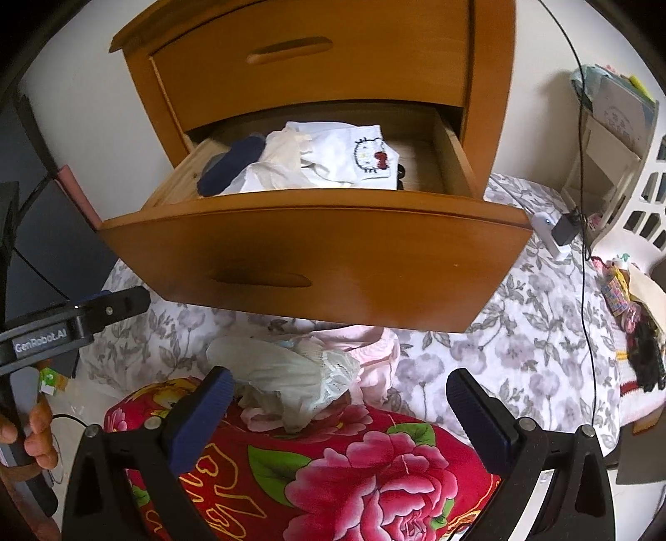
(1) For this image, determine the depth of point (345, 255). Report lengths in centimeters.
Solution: About 16.4 centimeters.
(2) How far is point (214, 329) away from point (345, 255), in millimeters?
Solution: roughly 344 millimeters
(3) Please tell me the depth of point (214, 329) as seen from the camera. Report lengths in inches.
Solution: Somewhere near 16.2 inches.
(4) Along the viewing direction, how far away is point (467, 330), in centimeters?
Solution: Close to 35.8 centimeters.
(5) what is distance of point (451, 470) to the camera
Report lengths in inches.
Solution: I'd estimate 6.5 inches.
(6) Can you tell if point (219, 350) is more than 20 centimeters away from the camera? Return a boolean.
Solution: True
